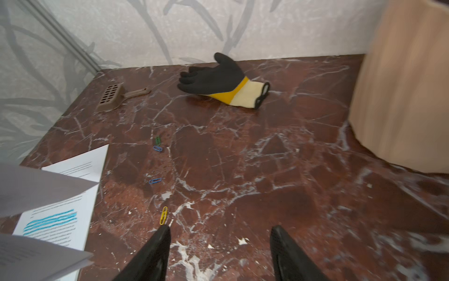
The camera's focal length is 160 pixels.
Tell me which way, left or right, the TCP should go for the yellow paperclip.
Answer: left
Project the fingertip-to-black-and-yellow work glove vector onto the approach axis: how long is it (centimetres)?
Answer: 32.6 centimeters
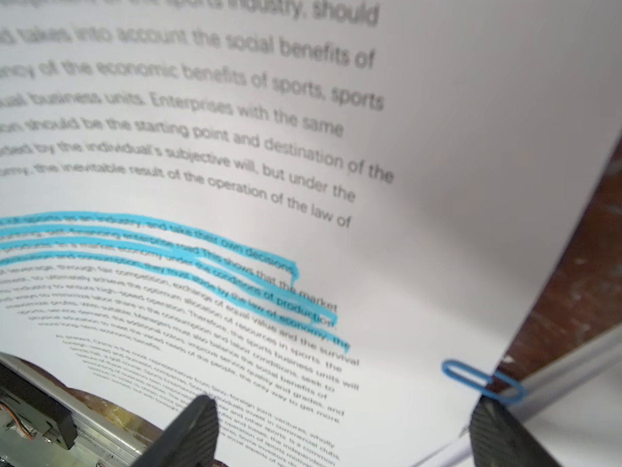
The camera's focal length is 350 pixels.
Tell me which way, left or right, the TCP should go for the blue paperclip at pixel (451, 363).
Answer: right
